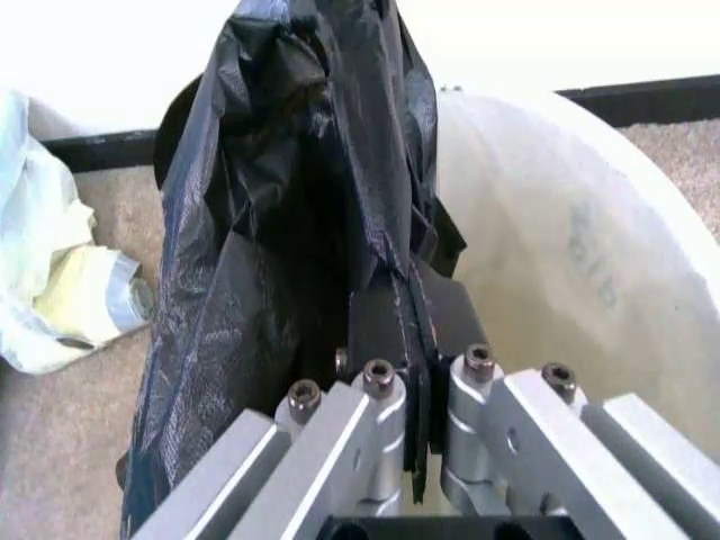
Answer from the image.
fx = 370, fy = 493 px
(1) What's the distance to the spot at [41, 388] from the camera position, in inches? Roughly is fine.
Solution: About 19 in from the camera.
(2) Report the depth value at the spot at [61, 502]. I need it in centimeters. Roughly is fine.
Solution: 43 cm from the camera.
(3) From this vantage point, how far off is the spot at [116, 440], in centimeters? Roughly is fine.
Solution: Maybe 44 cm.
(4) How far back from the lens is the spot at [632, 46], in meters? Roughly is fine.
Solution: 0.41 m or so.
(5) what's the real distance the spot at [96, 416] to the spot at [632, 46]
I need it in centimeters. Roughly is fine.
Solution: Just about 72 cm.
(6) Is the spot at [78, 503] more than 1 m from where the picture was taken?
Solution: nope
